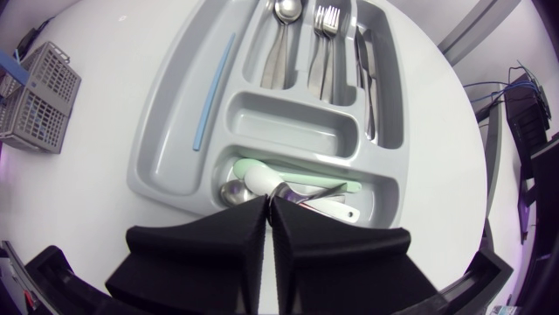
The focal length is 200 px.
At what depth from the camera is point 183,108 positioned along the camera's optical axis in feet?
0.701

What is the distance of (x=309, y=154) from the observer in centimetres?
17.3

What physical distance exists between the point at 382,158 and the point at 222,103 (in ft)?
0.536

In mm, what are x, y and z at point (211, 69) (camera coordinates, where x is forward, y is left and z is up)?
(232, 76, 99)

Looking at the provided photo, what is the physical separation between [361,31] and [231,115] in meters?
0.279

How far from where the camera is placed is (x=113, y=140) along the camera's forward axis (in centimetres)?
19.7

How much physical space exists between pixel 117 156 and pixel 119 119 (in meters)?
0.051

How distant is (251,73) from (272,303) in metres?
0.263

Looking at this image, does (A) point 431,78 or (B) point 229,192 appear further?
(A) point 431,78

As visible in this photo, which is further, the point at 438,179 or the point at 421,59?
the point at 421,59

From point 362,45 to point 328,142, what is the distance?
19.1 centimetres

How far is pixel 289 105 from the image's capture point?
18.6cm

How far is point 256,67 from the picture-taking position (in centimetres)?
23.3

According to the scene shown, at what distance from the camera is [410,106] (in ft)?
0.824

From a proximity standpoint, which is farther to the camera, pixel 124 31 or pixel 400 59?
pixel 124 31

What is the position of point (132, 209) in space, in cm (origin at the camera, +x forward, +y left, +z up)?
(17.9, 15.9, -7.1)

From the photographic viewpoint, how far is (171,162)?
197mm

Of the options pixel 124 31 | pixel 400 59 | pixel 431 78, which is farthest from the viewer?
pixel 431 78

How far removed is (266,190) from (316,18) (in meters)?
0.265

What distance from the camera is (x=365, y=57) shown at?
0.257 meters

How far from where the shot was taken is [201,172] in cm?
19.7

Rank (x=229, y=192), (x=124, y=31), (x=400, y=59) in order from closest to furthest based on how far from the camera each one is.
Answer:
(x=229, y=192), (x=400, y=59), (x=124, y=31)

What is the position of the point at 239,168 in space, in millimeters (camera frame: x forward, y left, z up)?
(193, 31, -21)
